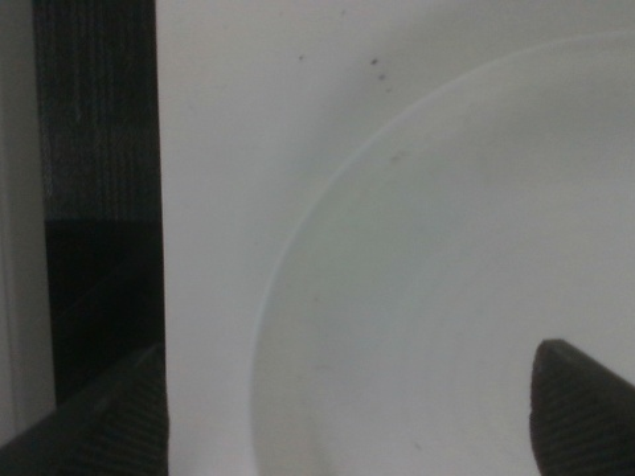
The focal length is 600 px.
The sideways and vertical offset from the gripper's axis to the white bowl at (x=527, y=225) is two inches to the right and one inch up.
